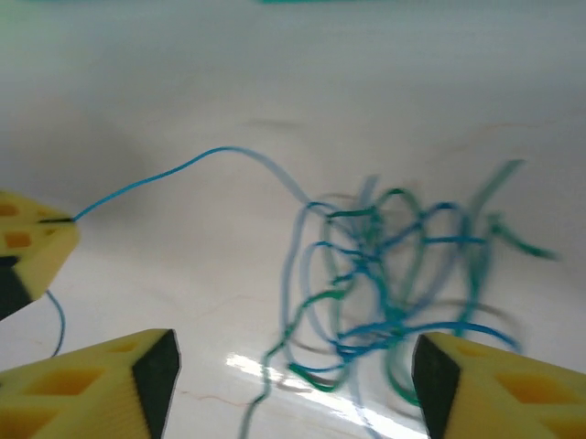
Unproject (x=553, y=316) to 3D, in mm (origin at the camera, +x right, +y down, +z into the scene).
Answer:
(120, 45, 163)

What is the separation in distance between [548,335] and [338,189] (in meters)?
0.12

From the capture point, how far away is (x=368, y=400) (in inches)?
7.55

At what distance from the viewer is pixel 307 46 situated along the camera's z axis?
22.8cm

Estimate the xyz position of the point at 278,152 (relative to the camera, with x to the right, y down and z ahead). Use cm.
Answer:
(-0.8, -4.3, 22.9)

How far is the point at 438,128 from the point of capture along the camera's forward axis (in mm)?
191

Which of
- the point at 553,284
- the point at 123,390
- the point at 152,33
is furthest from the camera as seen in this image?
the point at 152,33

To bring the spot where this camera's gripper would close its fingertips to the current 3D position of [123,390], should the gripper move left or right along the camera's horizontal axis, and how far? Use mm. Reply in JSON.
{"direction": "left", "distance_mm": 33}

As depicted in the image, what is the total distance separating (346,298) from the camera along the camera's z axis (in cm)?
20.2

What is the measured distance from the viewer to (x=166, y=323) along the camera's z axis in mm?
251

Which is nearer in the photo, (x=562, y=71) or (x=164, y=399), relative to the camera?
(x=164, y=399)

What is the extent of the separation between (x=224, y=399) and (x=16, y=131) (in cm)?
32.6

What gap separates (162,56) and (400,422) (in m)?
0.30

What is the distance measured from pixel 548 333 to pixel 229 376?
17.6 centimetres

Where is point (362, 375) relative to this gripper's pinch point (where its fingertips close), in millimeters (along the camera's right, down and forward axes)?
(37, 51, 100)

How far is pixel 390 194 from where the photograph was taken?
0.649 ft

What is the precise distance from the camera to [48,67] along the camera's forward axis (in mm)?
337

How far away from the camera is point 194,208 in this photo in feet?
0.82

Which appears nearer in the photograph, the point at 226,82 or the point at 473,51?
the point at 473,51

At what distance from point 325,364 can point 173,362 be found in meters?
0.13

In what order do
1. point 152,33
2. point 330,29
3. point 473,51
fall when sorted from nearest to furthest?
1. point 473,51
2. point 330,29
3. point 152,33

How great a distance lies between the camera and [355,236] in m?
0.20

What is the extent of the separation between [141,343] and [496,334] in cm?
16.2

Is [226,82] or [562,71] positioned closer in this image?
[562,71]

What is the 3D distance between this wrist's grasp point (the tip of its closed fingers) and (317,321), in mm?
117

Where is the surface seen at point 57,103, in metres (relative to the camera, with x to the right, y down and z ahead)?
(-0.214, -0.106, 0.326)

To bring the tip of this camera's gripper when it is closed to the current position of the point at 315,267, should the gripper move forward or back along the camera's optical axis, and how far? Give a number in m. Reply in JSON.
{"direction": "forward", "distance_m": 0.117}
